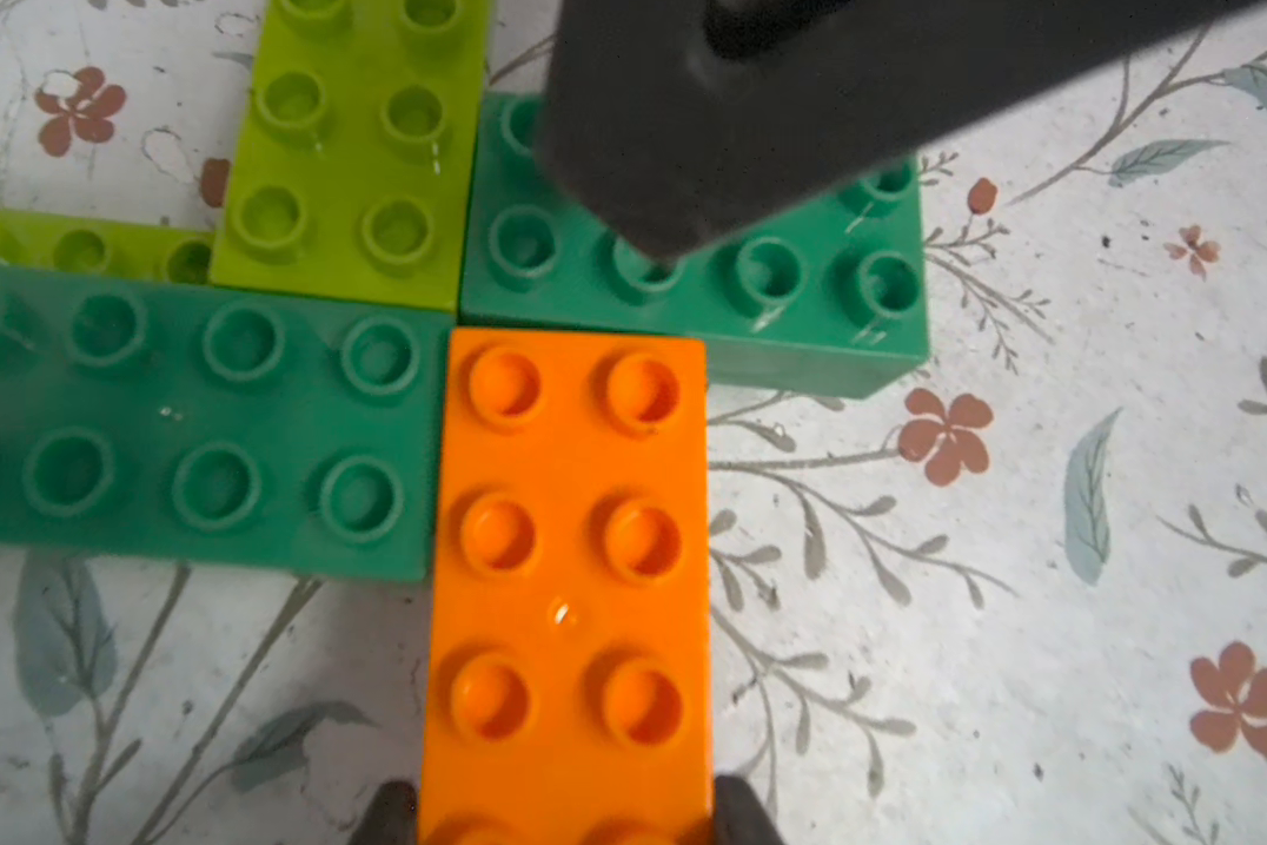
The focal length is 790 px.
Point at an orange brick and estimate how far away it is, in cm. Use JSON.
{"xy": [570, 748], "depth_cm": 8.4}
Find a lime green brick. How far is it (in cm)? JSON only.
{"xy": [350, 179], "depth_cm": 9.9}
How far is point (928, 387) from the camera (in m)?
0.141
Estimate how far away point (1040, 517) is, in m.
0.136
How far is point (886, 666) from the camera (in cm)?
12.8
